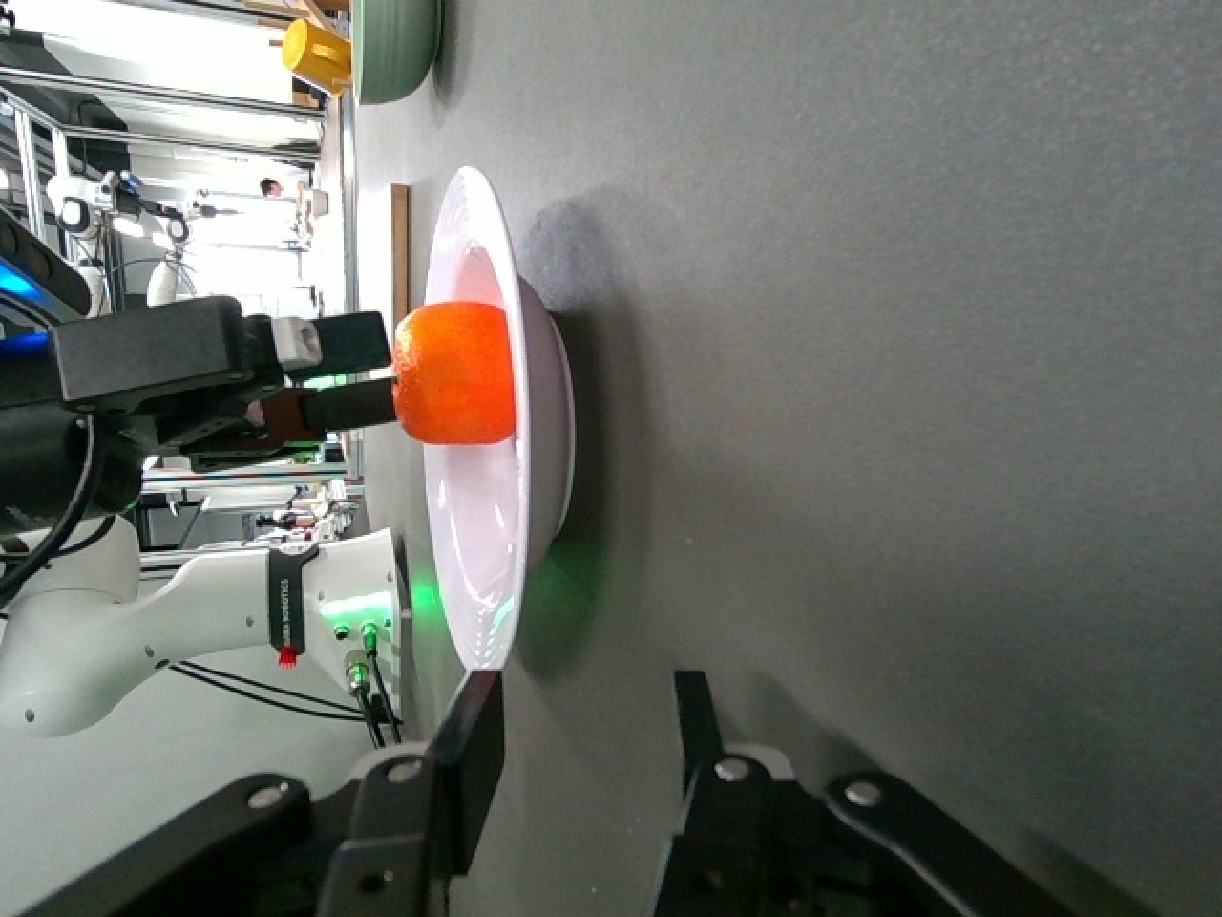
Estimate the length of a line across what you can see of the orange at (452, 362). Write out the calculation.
Physical size ≈ 6.1 cm
Opposite edges: (450, 302), (457, 443)
Size in the image = √((457 − 450)² + (443 − 302)²) = 141 px
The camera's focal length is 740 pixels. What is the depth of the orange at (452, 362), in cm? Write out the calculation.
Depth = focal length × physical size / size in the image = 740 × 6.1 / 141 = 32.0 cm
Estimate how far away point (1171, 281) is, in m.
0.090
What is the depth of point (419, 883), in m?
0.088
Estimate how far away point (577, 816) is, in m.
0.302
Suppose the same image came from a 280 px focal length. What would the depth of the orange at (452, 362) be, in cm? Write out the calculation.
Depth = focal length × physical size / size in the image = 280 × 6.1 / 141 = 12.1 cm
